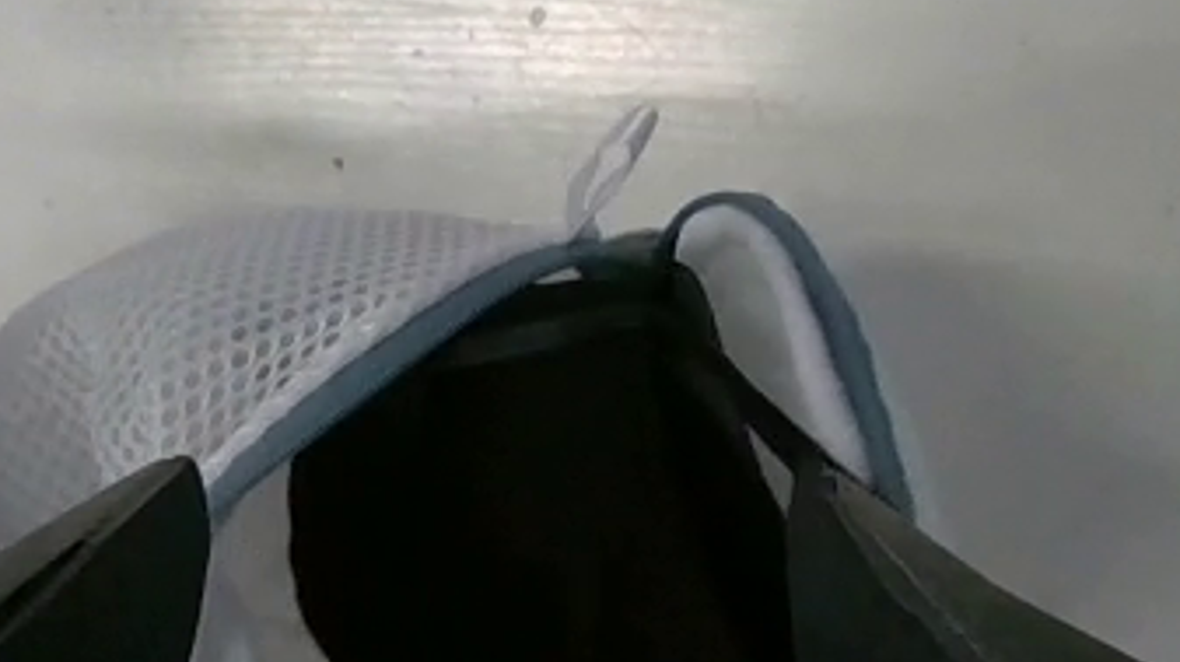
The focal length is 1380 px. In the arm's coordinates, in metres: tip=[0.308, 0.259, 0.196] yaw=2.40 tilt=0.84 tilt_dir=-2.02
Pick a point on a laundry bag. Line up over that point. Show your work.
Laundry bag: pixel (271, 376)
Going straight down, the gripper lands at: (656, 408)
Gap right in the image ~ -0.055 m
Gap up in the image ~ 0.007 m
Image right, in the arm's axes = (cos(yaw), sin(yaw)) = (cos(2.40), sin(2.40)) = (-0.737, 0.675)
Image up, in the arm's axes = (-sin(yaw), cos(yaw)) = (-0.675, -0.737)
Move = gap right * image right + gap up * image up = -0.055 * (-0.737, 0.675) + 0.007 * (-0.675, -0.737) = (0.036, -0.042) m
Target = tip + move = (0.308, 0.259) + (0.036, -0.042) = (0.344, 0.217) m
Distance to move = sqrt(0.036**2 + (-0.042)**2) = 0.055 m
Lined up to begin with (within 0.02 m)? 0.055 >= 0.02, so no
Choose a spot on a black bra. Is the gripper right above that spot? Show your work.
Black bra: pixel (565, 618)
Going straight down, the gripper lands at: (656, 408)
Gap right in the image ~ -0.014 m
Gap up in the image ~ -0.035 m
Image right, in the arm's axes = (cos(yaw), sin(yaw)) = (cos(2.40), sin(2.40)) = (-0.737, 0.675)
Image up, in the arm's axes = (-sin(yaw), cos(yaw)) = (-0.675, -0.737)
Move = gap right * image right + gap up * image up = -0.014 * (-0.737, 0.675) + (-0.035) * (-0.675, -0.737) = (0.034, 0.016) m
Target = tip + move = (0.308, 0.259) + (0.034, 0.016) = (0.342, 0.275) m
Distance to move = sqrt(0.034**2 + 0.016**2) = 0.038 m
Lined up (within 0.02 m)? 0.038 >= 0.02, so no
